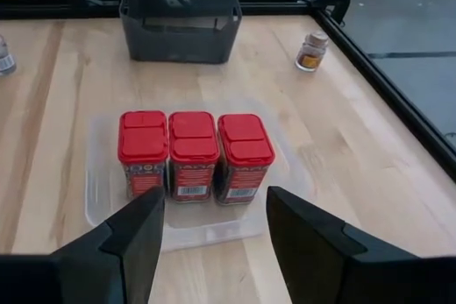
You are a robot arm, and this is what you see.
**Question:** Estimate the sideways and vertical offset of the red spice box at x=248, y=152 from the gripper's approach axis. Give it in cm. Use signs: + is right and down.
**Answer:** [+4.7, +4.3]

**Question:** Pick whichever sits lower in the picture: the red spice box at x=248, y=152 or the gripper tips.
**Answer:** the gripper tips

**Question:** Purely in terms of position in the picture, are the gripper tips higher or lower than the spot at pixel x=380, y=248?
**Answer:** higher

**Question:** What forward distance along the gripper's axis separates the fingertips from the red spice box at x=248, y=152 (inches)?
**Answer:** 6.1

